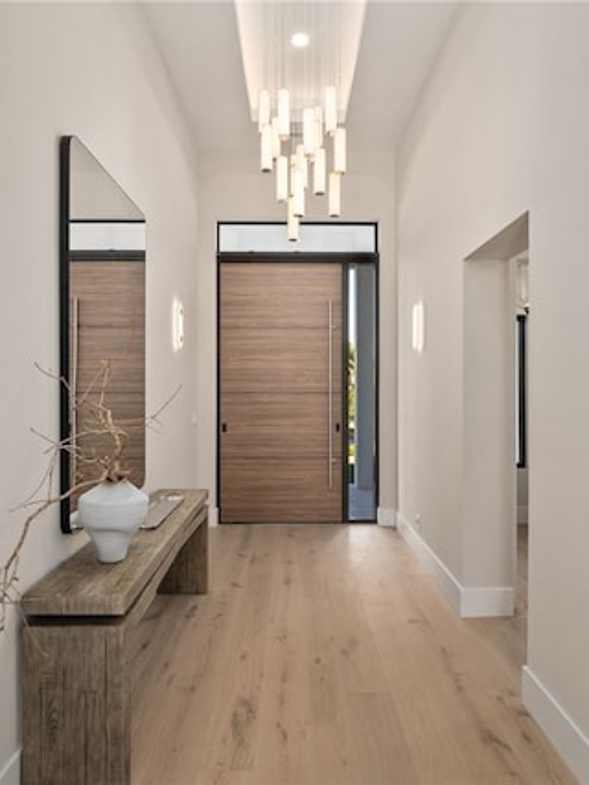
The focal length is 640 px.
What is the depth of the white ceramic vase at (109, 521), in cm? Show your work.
Edges: (113, 481), (113, 563)
Real size ≈ 28.6 cm
Size in pixels = 563 − 481 = 82 px
Distance = focal length × real size / size in pixels = 640 × 28.6 / 82 = 223.2 cm
